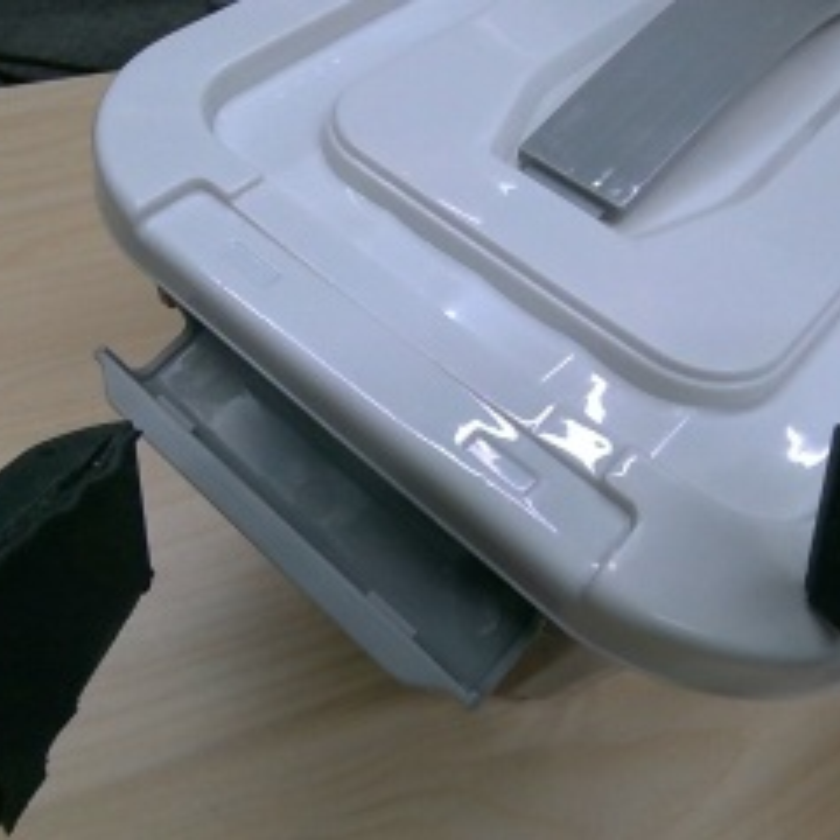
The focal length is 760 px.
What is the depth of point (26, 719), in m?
0.069
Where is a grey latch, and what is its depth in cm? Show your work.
Location: (334, 526)
Edge pixels: (147, 365), (505, 678)
Size in pixels = √((505 - 147)² + (678 - 365)²) = 476 px
Real size ≈ 8.6 cm
Distance = focal length × real size / size in pixels = 760 × 8.6 / 476 = 13.7 cm
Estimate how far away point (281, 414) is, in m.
0.140
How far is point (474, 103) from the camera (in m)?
0.151
